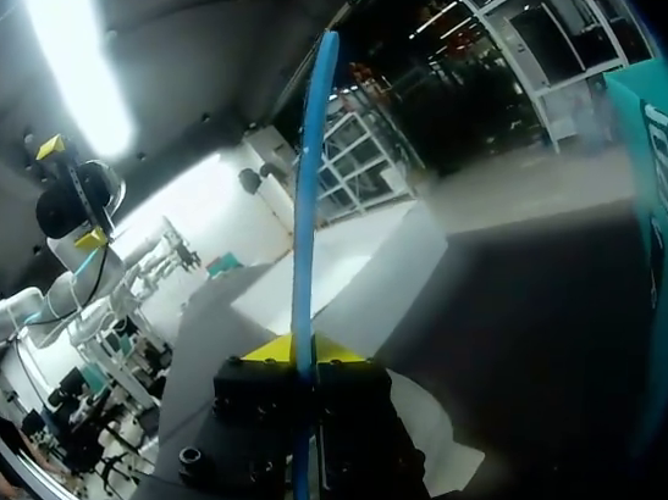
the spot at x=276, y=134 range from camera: 5.10 metres
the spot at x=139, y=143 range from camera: 3.11 metres
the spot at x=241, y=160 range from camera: 4.68 metres
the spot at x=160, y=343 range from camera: 2.89 metres
